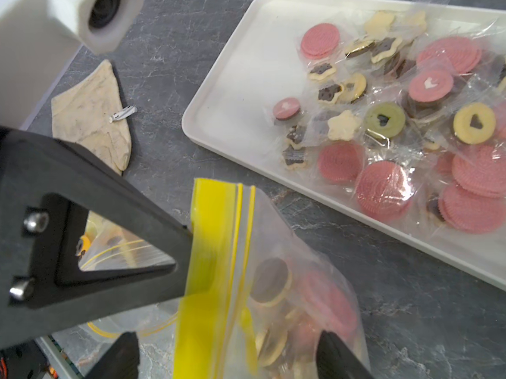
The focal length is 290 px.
1. The white tray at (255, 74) is the target. How far do I shift sideways and vertically to align, in m?
Move 0.037m to the right and 0.042m up to align with the white tray.
2. Give the along-axis distance from the fingertip plane to the white tray. Use m.
Still 0.333m.
